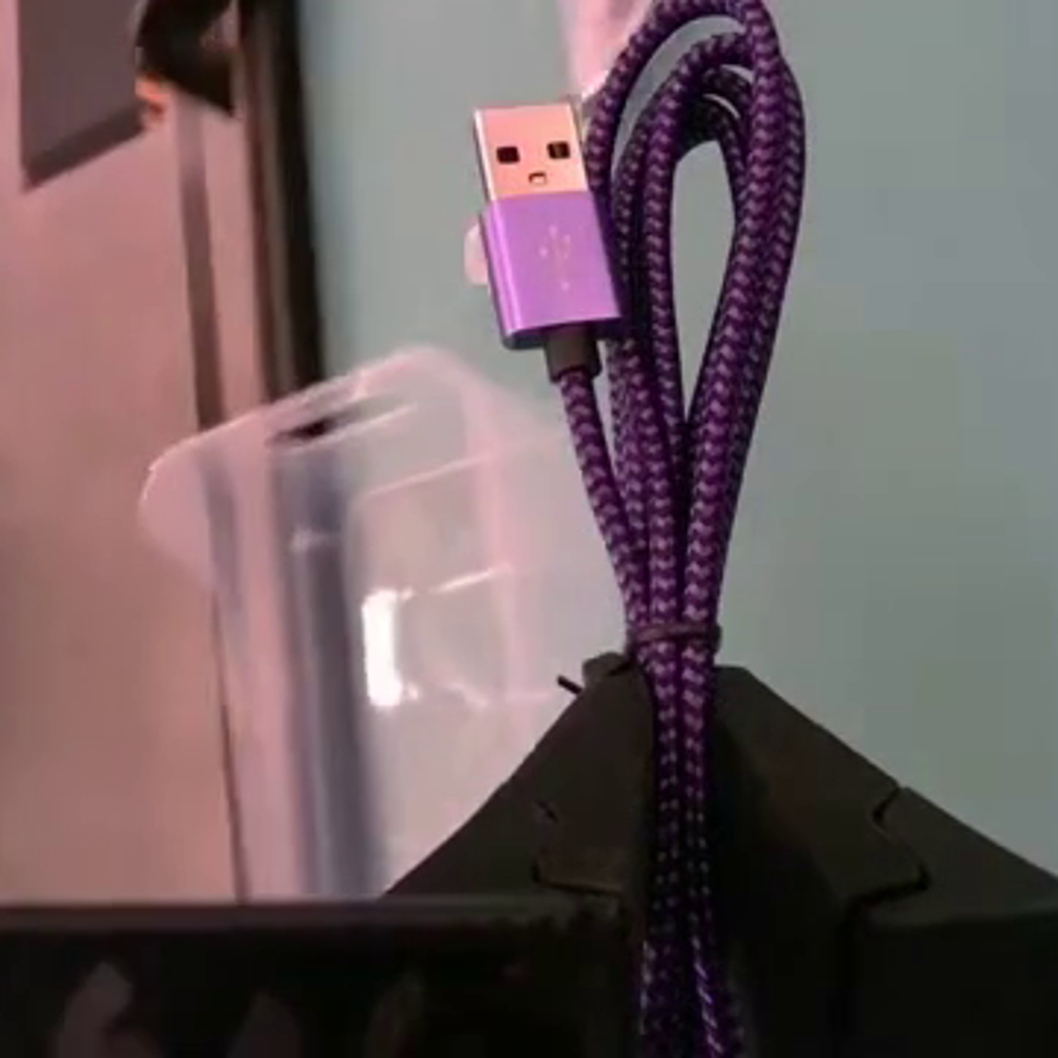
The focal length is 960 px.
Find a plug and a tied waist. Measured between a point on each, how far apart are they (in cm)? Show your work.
Plug: at (533, 218), depth ≈ 10.5 cm
Tied waist: at (671, 653), depth ≈ 9.7 cm
Offset in the image plane ≈ 4.9 cm
Depth offset = 10.5 − 9.7 = 0.8 cm
Total distance = √(offset in the image plane² + depth offset²) = √(4.9² + 0.8²) = 5.0 cm
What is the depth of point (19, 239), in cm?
202.5
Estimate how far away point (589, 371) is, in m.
0.105
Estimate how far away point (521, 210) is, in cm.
10.6
